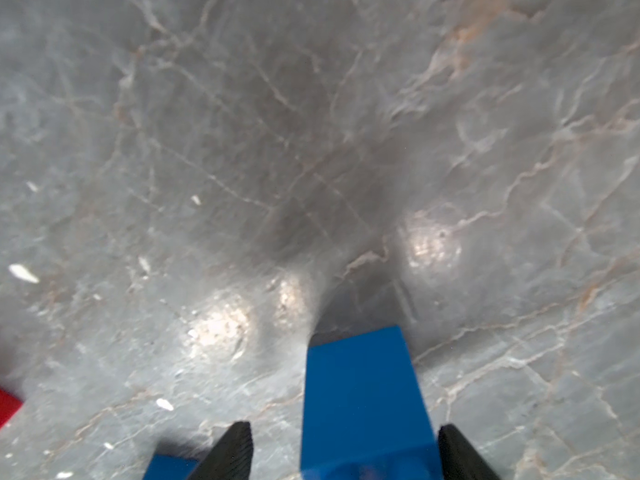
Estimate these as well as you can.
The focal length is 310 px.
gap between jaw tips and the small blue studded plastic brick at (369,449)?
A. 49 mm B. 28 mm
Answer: B
